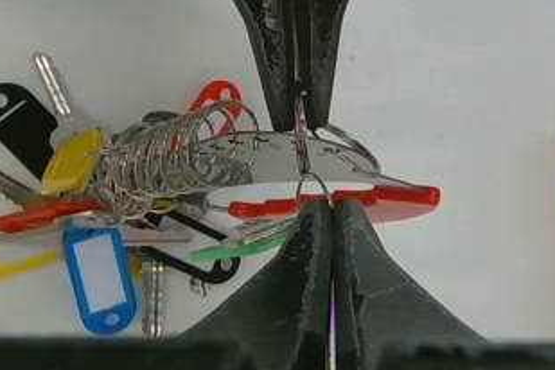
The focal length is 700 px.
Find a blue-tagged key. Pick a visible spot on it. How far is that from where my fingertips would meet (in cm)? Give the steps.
Where the fingertips would meet: pixel (334, 211), depth ≈ 14.9 cm
Blue-tagged key: pixel (94, 254), depth ≈ 27.3 cm
Ahead = object depth − fingertip depth = 27.3 − 14.9 = 12.4 cm
Right of the fingertips ≈ -9.5 cm
Down from the fingertips ≈ 3.1 cm
Straight-line distance = √(ahead² + right² + down²) = √(12.4² + (-9.5)² + 3.1²) = 15.9 cm
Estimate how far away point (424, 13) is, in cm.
41.4
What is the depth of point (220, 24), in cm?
33.6
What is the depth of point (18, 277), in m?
0.265
